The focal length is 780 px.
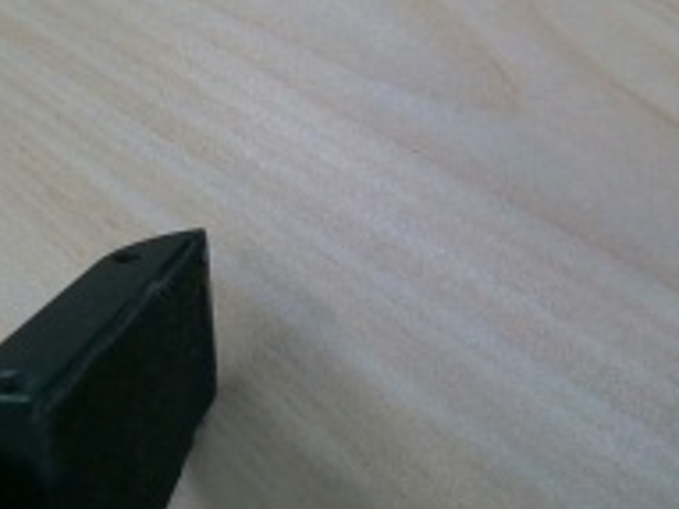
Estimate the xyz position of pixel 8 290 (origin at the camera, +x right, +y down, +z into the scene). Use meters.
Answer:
(-0.047, 0.005, 0.118)

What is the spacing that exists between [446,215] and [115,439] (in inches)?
2.39

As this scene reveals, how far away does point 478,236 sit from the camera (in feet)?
0.372

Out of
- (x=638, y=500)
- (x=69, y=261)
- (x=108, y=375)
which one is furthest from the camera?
(x=69, y=261)

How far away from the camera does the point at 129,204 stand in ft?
0.400

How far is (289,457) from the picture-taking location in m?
0.103

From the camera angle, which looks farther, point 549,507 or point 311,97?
point 311,97

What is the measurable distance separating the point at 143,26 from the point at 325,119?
0.038 metres

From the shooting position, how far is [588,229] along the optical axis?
112mm

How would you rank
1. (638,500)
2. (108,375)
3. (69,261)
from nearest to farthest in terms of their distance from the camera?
(108,375) → (638,500) → (69,261)

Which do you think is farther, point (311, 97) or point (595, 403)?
point (311, 97)

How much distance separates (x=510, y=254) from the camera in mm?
111

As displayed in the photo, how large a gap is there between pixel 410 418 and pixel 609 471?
0.027 m

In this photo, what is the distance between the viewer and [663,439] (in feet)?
0.320

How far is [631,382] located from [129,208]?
7.7cm

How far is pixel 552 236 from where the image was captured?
0.112 m

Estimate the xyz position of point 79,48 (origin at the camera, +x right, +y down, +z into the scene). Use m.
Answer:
(-0.044, -0.035, 0.137)

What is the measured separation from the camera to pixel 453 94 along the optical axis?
0.125 m

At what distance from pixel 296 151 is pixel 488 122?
3.1 cm

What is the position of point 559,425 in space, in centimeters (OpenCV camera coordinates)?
(2.9, 2.3, 10.0)

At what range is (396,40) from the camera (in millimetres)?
131

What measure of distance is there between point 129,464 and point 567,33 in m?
0.097

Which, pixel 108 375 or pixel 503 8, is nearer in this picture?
pixel 108 375
